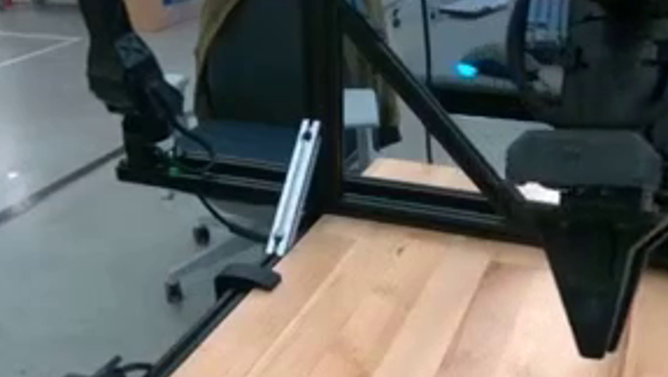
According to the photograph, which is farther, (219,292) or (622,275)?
(219,292)

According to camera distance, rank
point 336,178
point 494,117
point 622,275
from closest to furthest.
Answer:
point 622,275 < point 336,178 < point 494,117

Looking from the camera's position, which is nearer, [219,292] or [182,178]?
[219,292]

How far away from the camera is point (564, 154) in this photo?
0.30m

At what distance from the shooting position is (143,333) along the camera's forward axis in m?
2.13

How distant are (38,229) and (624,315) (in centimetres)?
270.2

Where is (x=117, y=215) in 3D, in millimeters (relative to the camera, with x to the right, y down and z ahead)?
(-826, 107, 2873)

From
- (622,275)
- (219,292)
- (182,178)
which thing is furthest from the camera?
(182,178)

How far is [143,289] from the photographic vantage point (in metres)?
2.37

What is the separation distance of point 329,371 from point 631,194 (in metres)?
0.33

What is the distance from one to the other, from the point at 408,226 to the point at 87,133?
10.377 ft

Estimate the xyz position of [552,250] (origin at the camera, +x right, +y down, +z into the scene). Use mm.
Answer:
(103, 30, 356)

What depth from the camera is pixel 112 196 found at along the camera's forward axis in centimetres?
303.5

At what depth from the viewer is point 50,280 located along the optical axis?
2.42 meters

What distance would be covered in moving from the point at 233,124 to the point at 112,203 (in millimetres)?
828

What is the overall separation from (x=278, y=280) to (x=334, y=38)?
252mm

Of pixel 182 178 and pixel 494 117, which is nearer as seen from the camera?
pixel 182 178

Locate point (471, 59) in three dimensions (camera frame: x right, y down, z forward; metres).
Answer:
(0.207, -0.191, 1.177)

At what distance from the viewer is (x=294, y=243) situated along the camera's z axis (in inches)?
31.48

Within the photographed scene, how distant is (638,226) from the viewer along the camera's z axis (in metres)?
0.33

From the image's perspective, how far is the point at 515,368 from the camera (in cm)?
59.5

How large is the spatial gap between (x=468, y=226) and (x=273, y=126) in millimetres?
1645

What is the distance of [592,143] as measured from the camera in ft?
0.97
